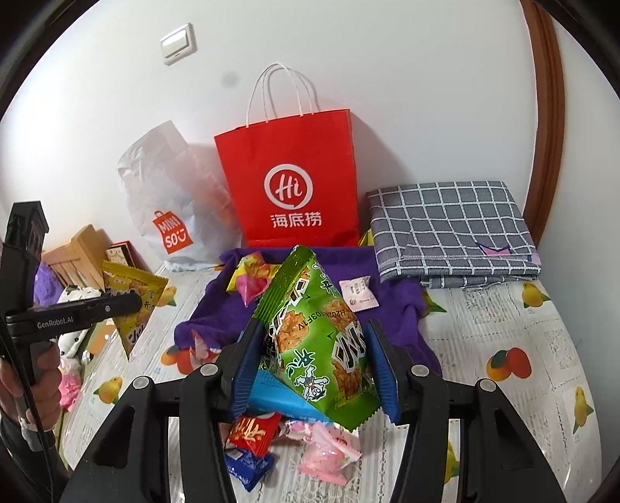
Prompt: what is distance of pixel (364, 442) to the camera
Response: Approximately 20.2 centimetres.

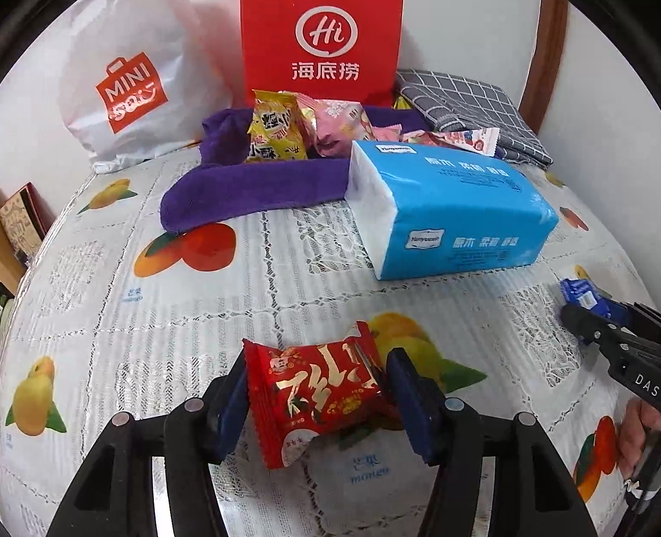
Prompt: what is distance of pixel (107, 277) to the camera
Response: Approximately 14.9 centimetres.

